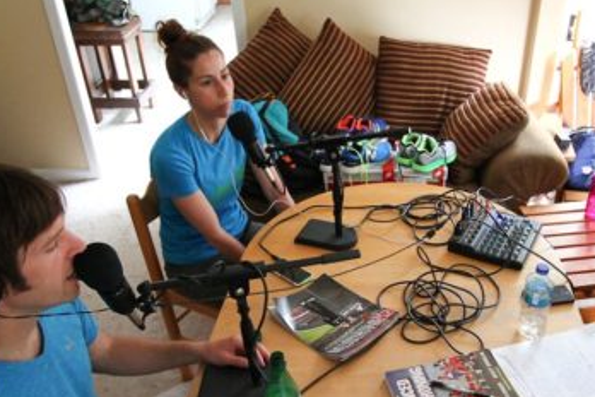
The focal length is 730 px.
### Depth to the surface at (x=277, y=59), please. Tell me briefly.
2.84 m.

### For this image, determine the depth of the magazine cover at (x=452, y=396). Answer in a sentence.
The camera is 1.27 m from the magazine cover at (x=452, y=396).

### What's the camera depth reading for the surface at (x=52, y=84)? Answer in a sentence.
It's roughly 3.11 m from the lens.

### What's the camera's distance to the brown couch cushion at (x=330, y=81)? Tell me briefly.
Roughly 2.79 m from the viewpoint.

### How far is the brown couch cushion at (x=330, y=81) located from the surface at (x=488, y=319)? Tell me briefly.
Roughly 1.62 m in a straight line.

